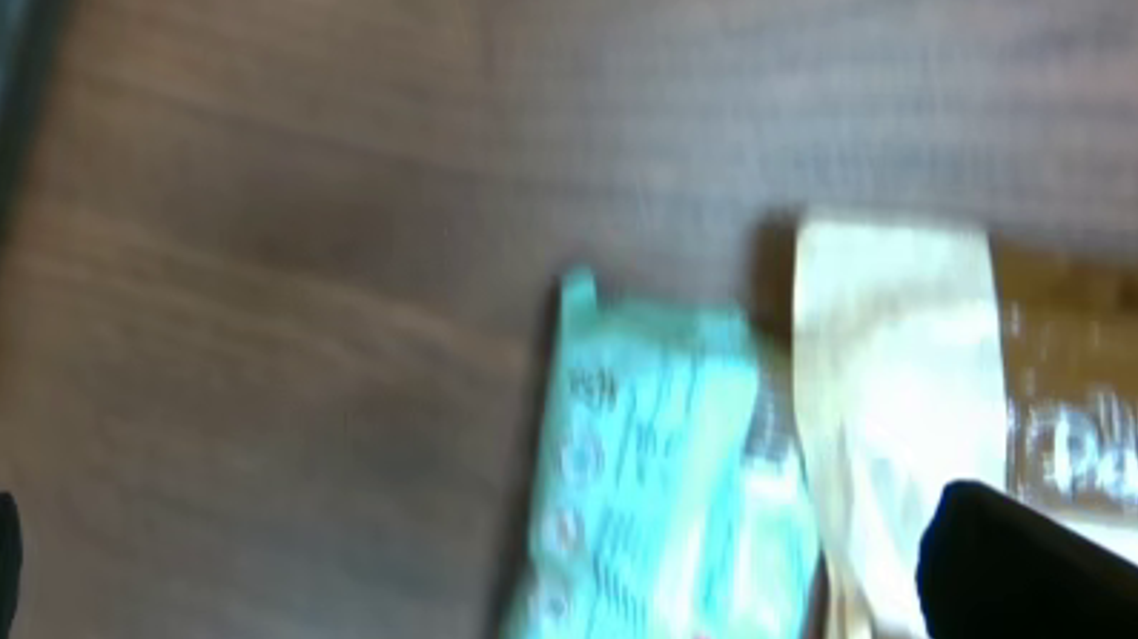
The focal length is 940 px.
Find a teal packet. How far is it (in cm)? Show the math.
Location: (654, 623)
Edges: (533, 489), (815, 538)
Apparent size = √((815 - 533)² + (538 - 489)²) = 286 px
Physical size ≈ 7.1 cm
Distance = focal length · physical size / apparent size = 940 · 7.1 / 286 = 23.3 cm
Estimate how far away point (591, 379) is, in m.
0.234
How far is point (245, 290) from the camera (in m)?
0.265
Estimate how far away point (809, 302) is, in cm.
21.8
